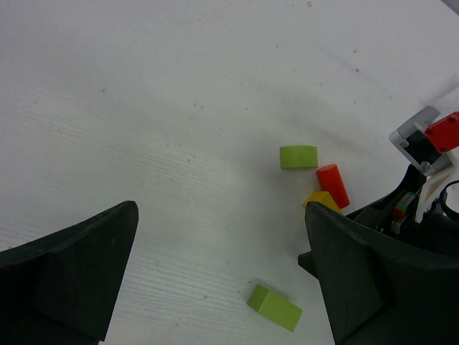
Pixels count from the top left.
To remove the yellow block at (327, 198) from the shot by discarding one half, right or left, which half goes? right
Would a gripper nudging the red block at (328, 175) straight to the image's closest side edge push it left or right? right
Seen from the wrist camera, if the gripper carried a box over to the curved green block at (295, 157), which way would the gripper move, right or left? right
